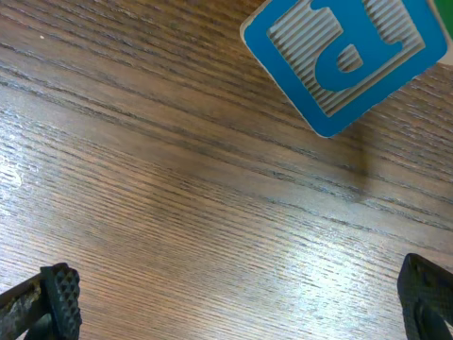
Question: How far laterally do the gripper fingers have to travel to be aligned with the blue-faced wooden letter cube at column 340, row 50? Answer in cm. Tell me briefly.
Answer: Estimate: 2.3 cm to the right.

Question: vertical offset of the blue-faced wooden letter cube at column 340, row 50 from the tool axis in the gripper's own frame? Answer in cm. Tell me briefly.
Answer: I'd say 6.7 cm up.

